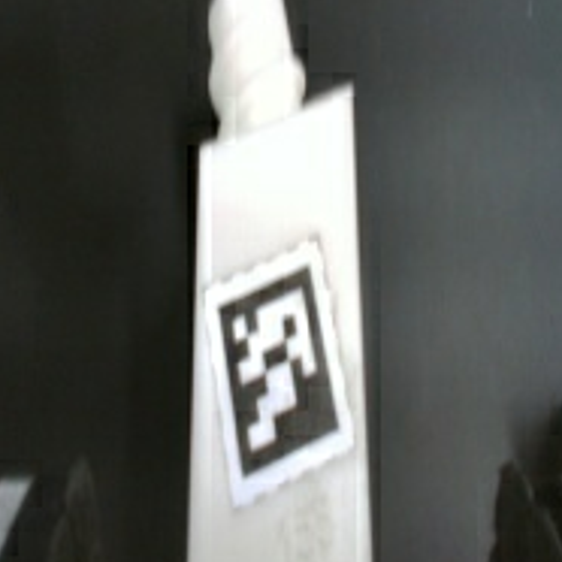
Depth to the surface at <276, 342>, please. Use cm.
9.7 centimetres
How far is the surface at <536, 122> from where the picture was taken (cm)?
15.3 centimetres
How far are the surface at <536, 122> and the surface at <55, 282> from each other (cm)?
14.7 centimetres
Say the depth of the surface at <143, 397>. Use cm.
12.8 centimetres
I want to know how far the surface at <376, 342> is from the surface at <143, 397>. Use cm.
6.5 centimetres
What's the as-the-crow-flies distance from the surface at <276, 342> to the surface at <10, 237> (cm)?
8.4 centimetres
